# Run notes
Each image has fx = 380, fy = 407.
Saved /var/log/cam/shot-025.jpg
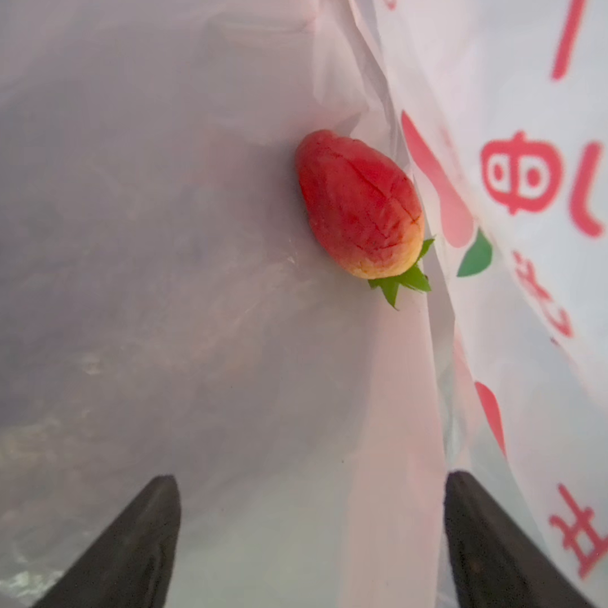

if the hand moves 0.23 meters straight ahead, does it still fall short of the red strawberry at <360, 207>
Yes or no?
no
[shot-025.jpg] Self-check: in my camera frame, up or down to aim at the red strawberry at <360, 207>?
up
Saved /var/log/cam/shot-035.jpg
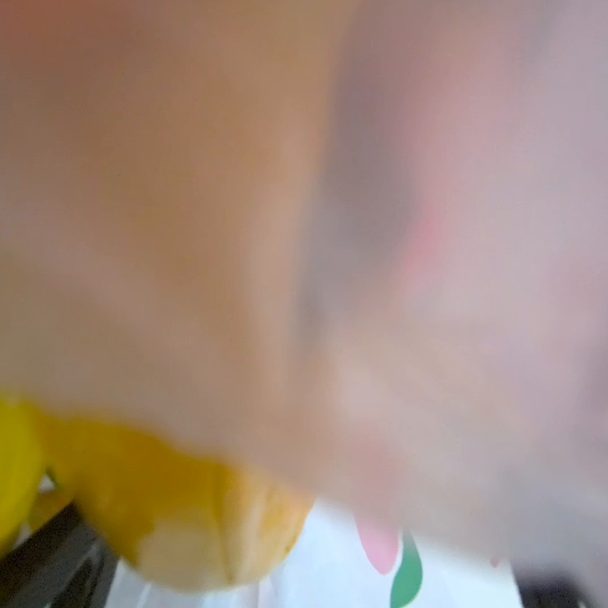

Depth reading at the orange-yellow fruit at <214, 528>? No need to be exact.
0.07 meters
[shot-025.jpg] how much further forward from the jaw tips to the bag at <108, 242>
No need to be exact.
0.06 meters
